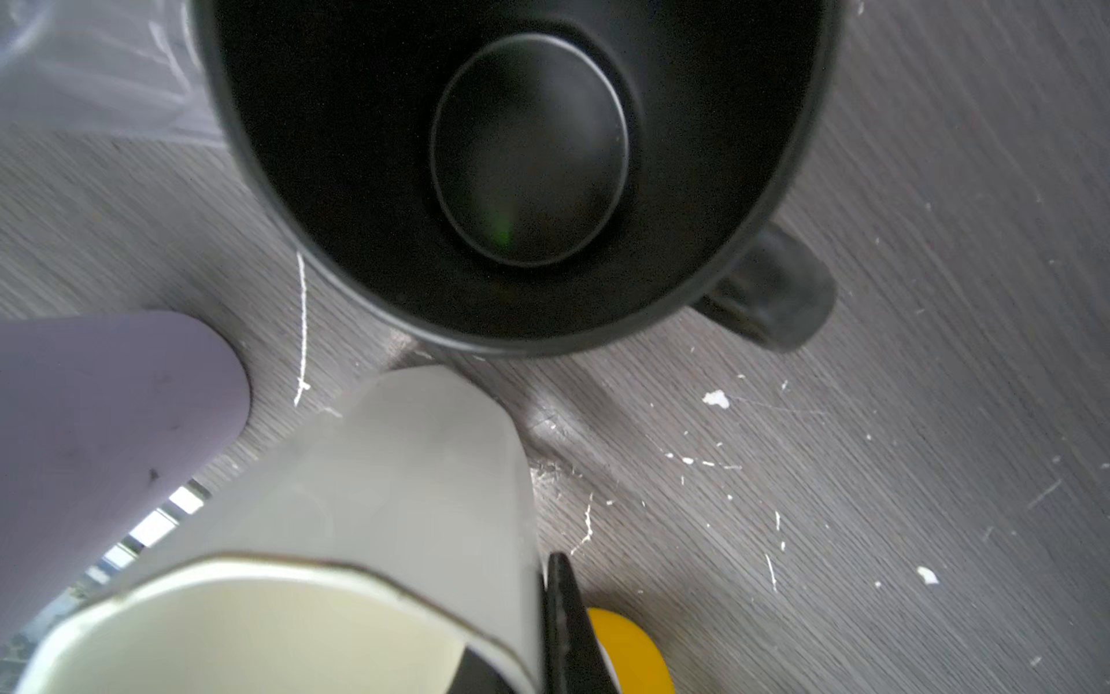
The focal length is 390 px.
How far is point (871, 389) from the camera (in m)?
0.158
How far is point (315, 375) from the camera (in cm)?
16.2
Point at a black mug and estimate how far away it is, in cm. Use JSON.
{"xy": [526, 167], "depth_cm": 13.7}
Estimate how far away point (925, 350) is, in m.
0.153
